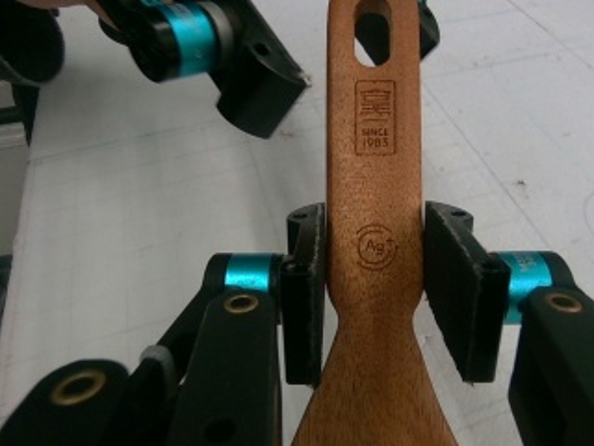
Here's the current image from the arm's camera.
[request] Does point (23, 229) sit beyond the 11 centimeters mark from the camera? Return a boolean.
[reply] True
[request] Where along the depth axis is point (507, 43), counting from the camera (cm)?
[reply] About 29.7 centimeters.
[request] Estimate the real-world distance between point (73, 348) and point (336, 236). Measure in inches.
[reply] About 5.5 inches.
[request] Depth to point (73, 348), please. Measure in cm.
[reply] About 17.6 centimeters.
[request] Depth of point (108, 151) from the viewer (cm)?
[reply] About 24.7 centimeters.
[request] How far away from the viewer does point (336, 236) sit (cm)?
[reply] About 9.4 centimeters.
